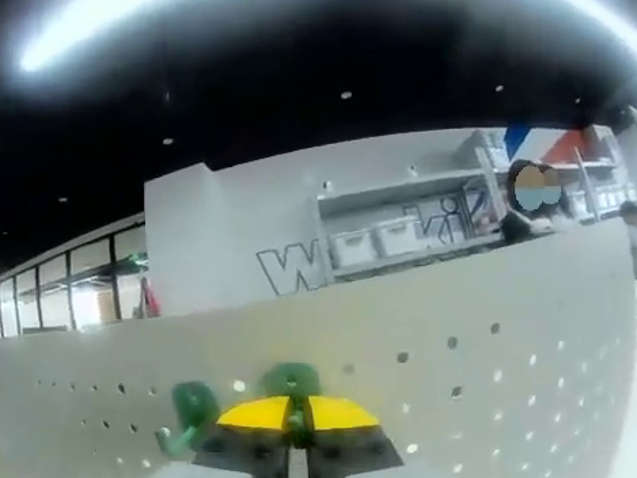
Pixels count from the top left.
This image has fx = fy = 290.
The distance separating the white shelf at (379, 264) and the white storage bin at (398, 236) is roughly 0.240 m.
